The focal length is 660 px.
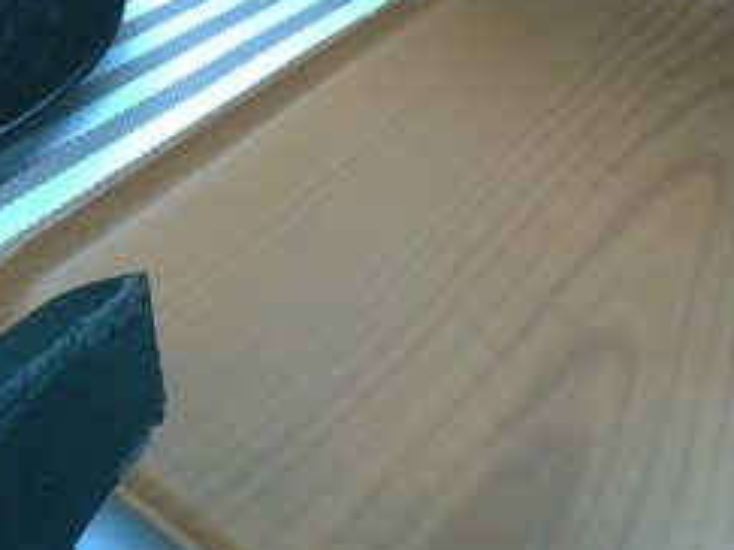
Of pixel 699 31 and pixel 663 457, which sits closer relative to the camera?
pixel 663 457

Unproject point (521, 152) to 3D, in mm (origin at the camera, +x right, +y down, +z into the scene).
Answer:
(56, -44, 231)

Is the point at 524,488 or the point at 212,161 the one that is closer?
the point at 524,488

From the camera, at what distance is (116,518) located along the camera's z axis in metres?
0.15

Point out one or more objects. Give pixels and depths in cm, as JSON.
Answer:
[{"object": "wooden tray", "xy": [563, 228], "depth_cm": 20.8}]

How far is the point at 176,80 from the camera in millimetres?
252

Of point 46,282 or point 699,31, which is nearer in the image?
point 46,282

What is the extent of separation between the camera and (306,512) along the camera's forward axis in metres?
0.15

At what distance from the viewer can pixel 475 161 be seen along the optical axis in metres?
0.23

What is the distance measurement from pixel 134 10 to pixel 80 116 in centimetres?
7.3

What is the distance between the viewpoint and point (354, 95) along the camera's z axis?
0.808 feet

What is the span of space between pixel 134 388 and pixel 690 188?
207mm

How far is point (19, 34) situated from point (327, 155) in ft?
0.40

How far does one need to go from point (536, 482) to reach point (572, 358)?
0.125 feet

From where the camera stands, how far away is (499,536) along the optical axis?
0.479 feet

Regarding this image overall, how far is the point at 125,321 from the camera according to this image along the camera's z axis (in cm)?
7.8

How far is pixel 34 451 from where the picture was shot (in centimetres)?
6.3

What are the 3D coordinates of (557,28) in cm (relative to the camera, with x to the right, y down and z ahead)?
(8.7, -11.2, 28.9)
